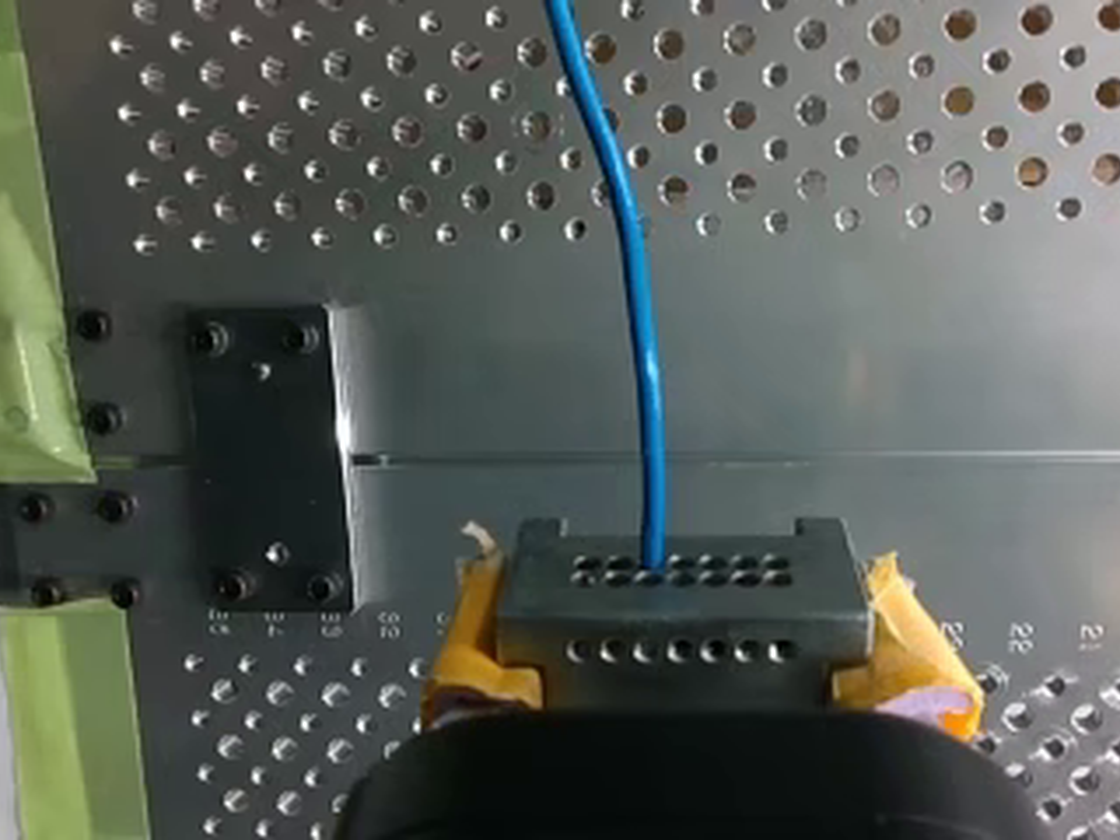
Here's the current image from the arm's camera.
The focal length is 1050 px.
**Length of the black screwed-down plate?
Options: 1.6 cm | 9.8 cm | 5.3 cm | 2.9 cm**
9.8 cm

